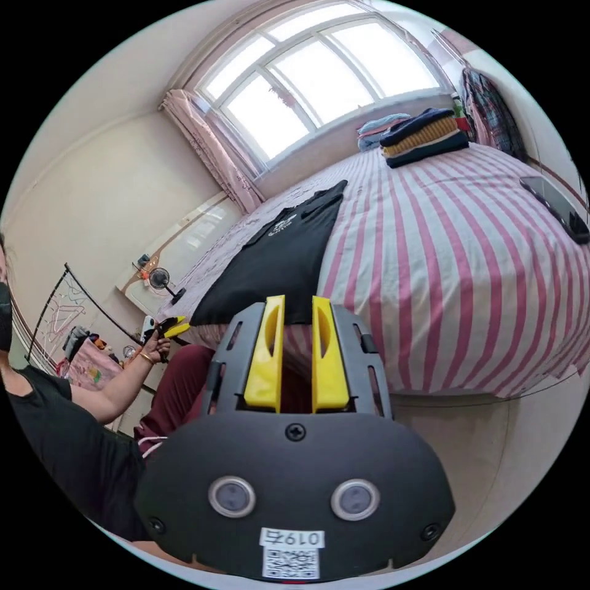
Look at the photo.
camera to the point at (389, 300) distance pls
Maybe 0.201 metres.
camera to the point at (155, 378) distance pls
Maybe 1.164 metres.
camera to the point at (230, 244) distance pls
Maybe 1.454 metres.
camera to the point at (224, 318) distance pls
Maybe 0.480 metres.
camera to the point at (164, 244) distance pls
Maybe 1.677 metres.
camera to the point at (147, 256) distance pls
Maybe 1.498 metres.
